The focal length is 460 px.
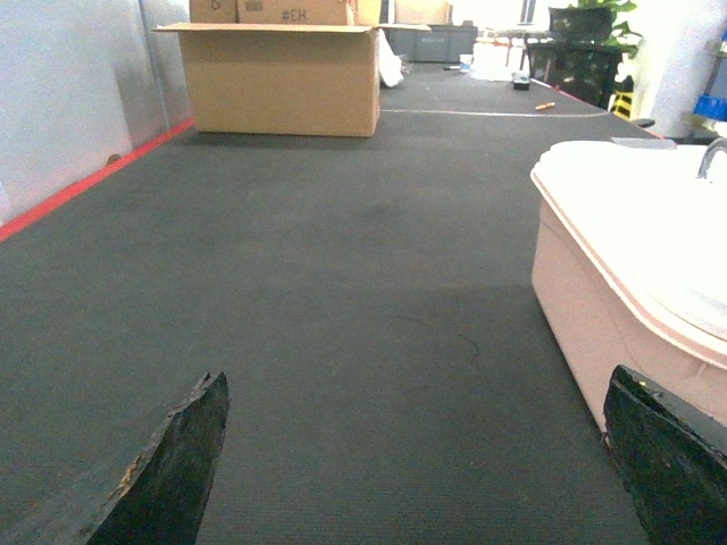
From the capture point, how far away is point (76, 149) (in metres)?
0.882

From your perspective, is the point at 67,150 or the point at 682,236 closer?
the point at 682,236

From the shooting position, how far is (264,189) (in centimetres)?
83.3

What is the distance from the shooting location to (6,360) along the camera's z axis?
0.424m

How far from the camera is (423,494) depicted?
31.4cm

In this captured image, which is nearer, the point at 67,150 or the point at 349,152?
the point at 67,150

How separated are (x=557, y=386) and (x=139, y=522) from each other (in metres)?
0.390

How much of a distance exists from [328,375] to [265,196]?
476mm

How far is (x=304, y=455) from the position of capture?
33.9cm

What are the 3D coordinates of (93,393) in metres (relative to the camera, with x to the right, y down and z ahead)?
(-0.240, 0.095, 0.390)

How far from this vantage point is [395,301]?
1.694 feet

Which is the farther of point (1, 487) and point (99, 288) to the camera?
point (99, 288)

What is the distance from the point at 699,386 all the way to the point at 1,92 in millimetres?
946

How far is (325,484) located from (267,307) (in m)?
0.232

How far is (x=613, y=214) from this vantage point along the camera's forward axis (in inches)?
12.56

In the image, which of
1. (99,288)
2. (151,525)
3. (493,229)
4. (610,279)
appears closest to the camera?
(151,525)

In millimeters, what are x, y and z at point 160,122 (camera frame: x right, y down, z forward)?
(-569, -430, 1214)

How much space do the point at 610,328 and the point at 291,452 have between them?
9.63 inches

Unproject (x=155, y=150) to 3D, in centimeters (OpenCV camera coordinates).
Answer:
(-50.0, -30.3, 103.9)

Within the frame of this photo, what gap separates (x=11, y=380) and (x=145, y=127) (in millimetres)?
912

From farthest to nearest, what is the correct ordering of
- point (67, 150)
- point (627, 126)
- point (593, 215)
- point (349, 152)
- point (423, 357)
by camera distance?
point (627, 126), point (349, 152), point (67, 150), point (423, 357), point (593, 215)

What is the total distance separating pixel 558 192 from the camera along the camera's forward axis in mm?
389

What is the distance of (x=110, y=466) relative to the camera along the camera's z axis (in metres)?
0.069
